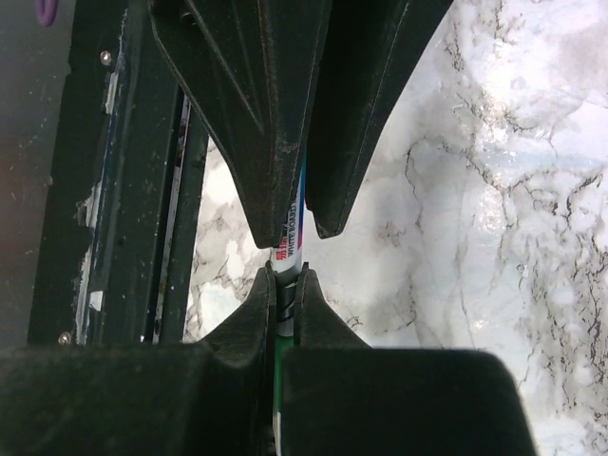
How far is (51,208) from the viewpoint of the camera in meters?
0.32

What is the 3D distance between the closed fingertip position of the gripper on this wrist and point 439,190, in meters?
0.12

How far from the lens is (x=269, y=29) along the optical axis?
77mm

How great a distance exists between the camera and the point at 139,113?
0.996ft

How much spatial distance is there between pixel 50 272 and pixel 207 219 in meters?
0.16

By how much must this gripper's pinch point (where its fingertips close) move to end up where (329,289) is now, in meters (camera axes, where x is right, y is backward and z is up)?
(0.021, -0.091, -0.018)

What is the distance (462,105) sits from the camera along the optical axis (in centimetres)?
22.2

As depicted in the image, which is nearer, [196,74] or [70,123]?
[196,74]

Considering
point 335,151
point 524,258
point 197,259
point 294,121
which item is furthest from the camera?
point 197,259

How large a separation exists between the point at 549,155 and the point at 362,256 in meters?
0.12

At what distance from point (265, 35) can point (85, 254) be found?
29.3cm

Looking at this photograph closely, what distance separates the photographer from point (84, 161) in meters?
0.32

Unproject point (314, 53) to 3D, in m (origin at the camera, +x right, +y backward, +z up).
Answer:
(0.002, -0.083, 0.040)

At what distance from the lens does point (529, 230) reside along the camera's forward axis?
205 mm

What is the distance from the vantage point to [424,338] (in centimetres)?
21.8

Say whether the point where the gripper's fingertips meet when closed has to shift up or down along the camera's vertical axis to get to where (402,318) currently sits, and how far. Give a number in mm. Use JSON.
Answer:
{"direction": "down", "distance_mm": 34}

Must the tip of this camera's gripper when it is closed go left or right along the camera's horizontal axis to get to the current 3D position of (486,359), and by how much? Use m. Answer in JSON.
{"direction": "right", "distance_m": 0.022}

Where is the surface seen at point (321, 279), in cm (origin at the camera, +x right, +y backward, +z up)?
(1.0, -24.2, -3.2)

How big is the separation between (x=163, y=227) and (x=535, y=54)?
0.896ft

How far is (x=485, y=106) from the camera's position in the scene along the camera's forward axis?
218 mm

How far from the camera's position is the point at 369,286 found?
0.759 feet

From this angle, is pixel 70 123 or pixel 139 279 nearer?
pixel 139 279

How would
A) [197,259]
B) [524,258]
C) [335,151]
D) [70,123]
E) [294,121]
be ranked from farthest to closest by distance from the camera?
[70,123] > [197,259] > [524,258] > [335,151] > [294,121]

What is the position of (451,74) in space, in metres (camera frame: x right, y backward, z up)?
(0.088, -0.225, 0.095)

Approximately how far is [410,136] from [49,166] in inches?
12.23

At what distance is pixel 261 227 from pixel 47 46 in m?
0.37

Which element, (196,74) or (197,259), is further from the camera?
(197,259)
